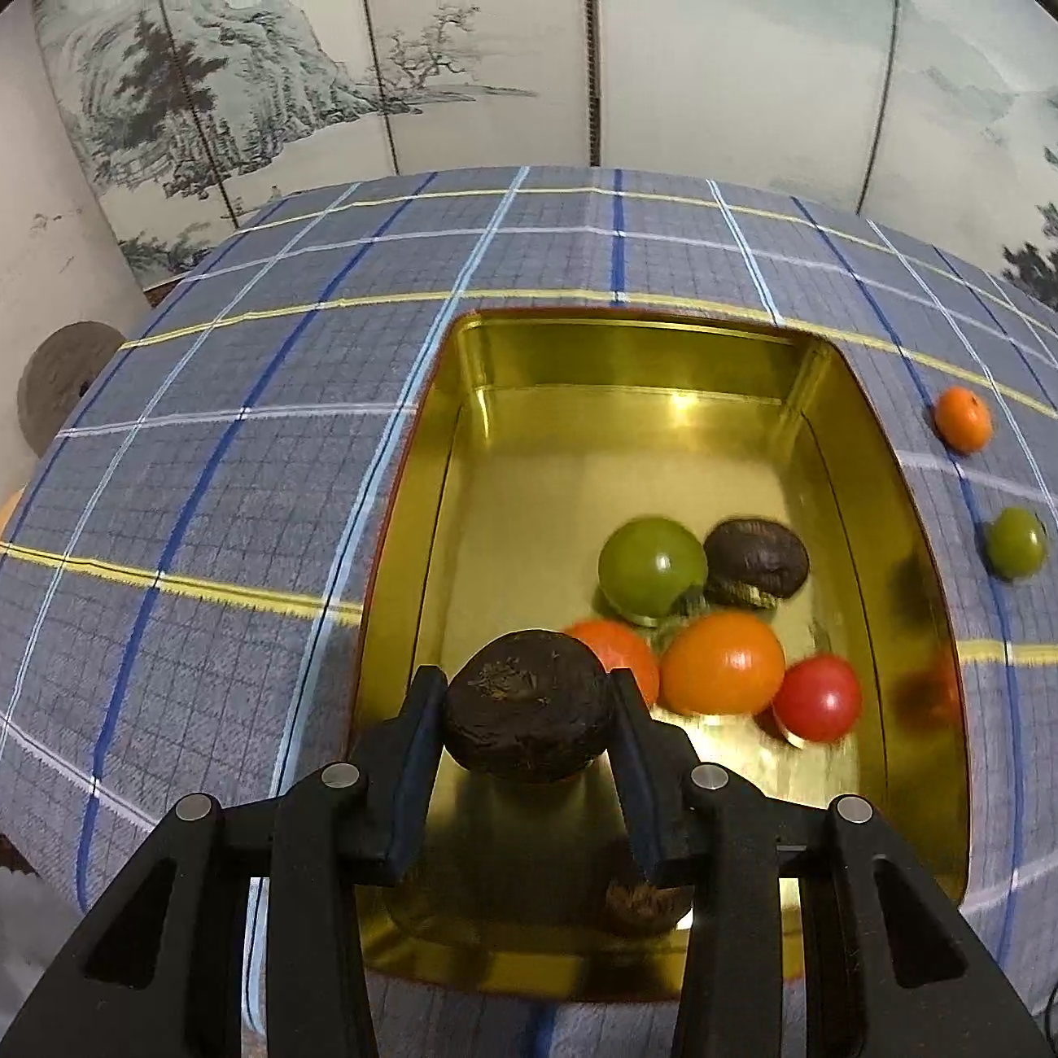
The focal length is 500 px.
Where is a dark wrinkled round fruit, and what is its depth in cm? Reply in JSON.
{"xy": [526, 714], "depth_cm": 9.7}
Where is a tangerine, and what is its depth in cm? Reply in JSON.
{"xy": [725, 662], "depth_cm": 13.5}
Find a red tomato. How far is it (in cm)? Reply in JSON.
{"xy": [815, 703], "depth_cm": 13.0}
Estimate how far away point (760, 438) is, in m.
0.213
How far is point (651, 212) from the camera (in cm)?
35.5
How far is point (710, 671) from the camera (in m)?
0.136
